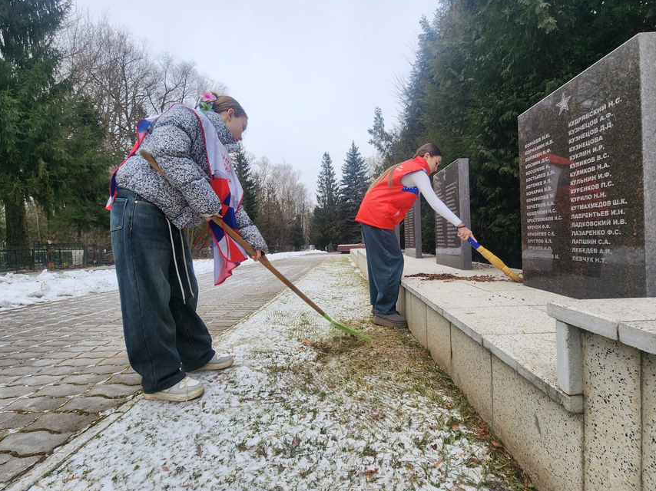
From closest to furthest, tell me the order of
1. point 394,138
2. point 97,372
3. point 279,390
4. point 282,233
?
point 279,390
point 97,372
point 394,138
point 282,233

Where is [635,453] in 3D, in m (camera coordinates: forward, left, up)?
(0.88, -0.76, -0.52)

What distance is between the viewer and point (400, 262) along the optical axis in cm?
329

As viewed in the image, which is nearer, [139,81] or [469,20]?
[469,20]

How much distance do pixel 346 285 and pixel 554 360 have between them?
18.4ft

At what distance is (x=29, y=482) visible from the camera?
129 cm

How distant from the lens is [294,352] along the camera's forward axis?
8.79 ft

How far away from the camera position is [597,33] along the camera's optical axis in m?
5.45

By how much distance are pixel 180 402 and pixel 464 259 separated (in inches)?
201

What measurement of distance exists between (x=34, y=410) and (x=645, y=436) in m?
2.59

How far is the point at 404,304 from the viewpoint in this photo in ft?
12.1

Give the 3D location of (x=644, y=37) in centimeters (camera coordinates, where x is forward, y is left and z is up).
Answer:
(232, -209, 138)

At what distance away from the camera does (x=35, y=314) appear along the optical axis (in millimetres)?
4673

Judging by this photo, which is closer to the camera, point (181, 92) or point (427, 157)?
point (427, 157)

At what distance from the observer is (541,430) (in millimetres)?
1209

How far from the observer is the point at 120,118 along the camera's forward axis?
18976 millimetres

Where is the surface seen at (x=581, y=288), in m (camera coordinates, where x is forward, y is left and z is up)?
(2.90, -2.09, -0.36)

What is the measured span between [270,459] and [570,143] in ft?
10.7

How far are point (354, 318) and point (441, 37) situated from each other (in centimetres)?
934

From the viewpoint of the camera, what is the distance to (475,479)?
1309mm

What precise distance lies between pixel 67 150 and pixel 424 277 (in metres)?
11.6

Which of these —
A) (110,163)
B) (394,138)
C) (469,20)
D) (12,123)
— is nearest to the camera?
(469,20)

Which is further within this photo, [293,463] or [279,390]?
[279,390]
